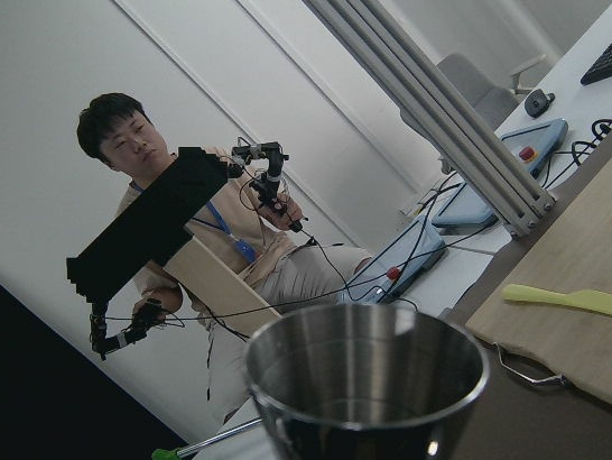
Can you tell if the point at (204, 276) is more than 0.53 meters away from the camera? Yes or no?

Yes

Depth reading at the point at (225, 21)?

2.50 meters

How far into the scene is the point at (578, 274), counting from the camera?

0.52 meters

